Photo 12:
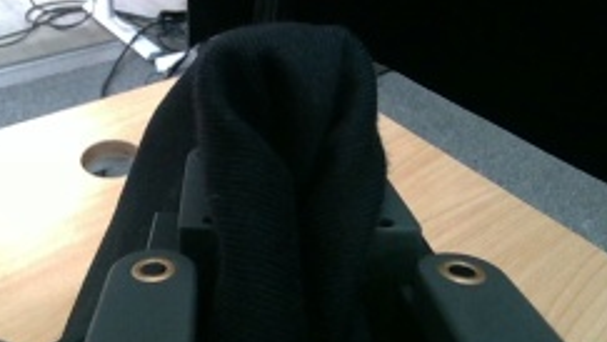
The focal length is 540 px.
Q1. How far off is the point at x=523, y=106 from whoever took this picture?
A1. Approximately 137 centimeters

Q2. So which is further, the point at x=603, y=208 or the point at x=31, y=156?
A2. The point at x=603, y=208

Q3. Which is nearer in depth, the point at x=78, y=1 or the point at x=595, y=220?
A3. The point at x=595, y=220

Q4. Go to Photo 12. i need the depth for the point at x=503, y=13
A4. Approximately 129 centimeters

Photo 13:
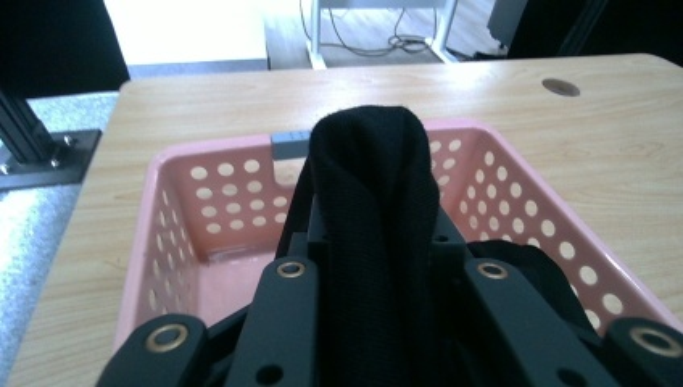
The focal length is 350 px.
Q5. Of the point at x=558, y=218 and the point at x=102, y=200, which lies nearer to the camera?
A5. The point at x=558, y=218

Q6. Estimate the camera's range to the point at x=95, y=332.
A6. Approximately 21 centimeters

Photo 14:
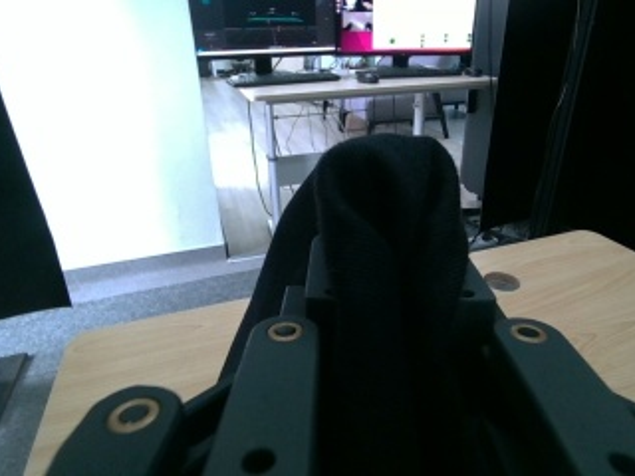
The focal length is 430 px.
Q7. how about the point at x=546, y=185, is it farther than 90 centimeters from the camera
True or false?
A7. True

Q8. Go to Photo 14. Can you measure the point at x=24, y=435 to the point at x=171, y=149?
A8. Approximately 106 centimeters

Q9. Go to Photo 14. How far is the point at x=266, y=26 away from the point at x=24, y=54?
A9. Approximately 86 centimeters

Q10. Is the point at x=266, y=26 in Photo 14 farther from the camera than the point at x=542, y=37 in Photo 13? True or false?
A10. True

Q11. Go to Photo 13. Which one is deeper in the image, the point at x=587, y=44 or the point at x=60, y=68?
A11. The point at x=587, y=44

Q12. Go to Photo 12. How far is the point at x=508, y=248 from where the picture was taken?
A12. Approximately 42 centimeters

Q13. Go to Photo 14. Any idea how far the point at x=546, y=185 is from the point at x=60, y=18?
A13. Approximately 184 centimeters

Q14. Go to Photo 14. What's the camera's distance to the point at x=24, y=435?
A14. Approximately 119 centimeters

